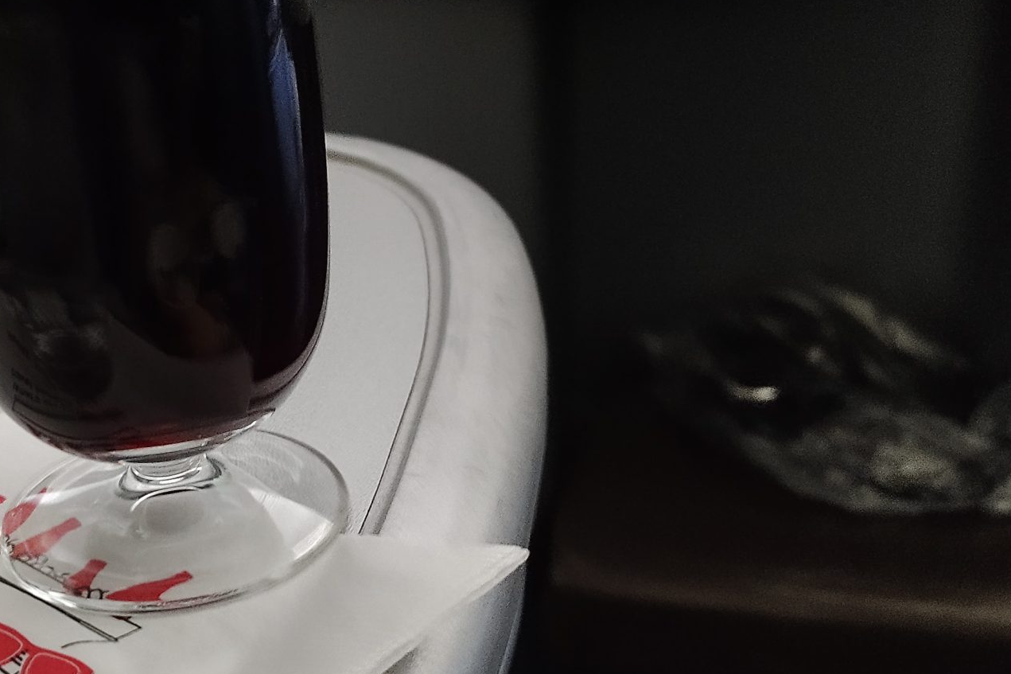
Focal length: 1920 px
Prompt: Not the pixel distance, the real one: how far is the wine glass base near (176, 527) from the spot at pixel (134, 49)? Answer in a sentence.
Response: The vector from the wine glass base near (176, 527) to the spot at pixel (134, 49) has a length of 9.2 cm.

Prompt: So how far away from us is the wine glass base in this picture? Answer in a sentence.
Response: Along the camera's viewing axis, the wine glass base is 36.3 cm out.

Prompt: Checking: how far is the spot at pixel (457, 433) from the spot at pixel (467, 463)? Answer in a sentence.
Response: distance from the spot at pixel (457, 433) to the spot at pixel (467, 463) is roughly 1.3 cm

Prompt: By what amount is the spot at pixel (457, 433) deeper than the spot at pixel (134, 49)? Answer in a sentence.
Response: Depth-wise, the spot at pixel (457, 433) exceeds the spot at pixel (134, 49) by 7.8 cm.

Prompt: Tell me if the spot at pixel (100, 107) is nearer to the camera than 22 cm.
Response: no

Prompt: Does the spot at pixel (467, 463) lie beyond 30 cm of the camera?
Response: yes

